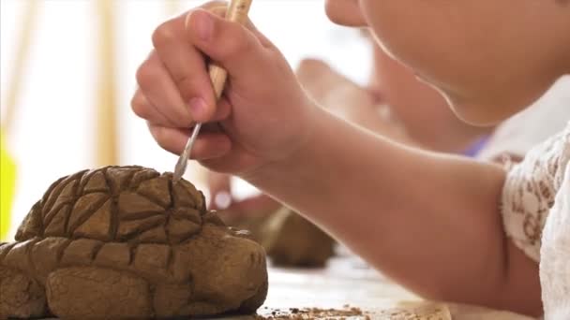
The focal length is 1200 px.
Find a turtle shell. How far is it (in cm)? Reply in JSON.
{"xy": [117, 208], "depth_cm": 55.6}
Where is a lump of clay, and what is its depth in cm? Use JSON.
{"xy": [287, 238], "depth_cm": 105.3}
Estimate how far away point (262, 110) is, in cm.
64.6
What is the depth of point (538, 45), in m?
0.630
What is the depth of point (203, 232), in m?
0.564
